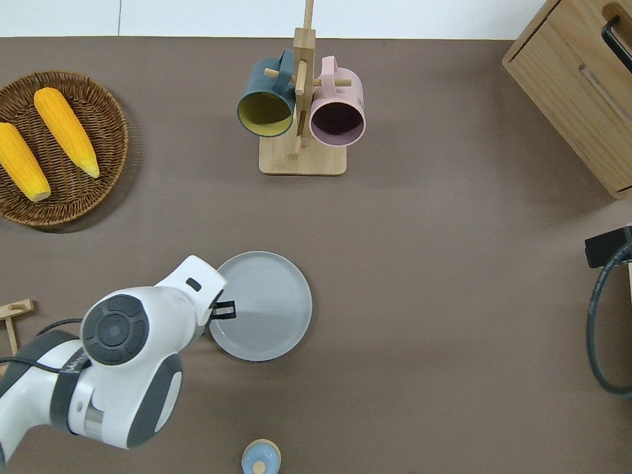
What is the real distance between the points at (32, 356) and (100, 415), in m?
0.103
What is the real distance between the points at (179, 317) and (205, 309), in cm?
7.3
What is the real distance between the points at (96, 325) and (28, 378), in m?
0.107
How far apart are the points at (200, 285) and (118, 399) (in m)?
0.176
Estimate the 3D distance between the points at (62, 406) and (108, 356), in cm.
9.3
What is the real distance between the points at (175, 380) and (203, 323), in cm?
9.6
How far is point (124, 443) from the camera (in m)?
0.515
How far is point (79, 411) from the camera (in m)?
0.512
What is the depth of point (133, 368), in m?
0.494
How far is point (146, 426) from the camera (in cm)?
52.0
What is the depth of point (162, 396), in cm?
52.9
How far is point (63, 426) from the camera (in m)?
0.521
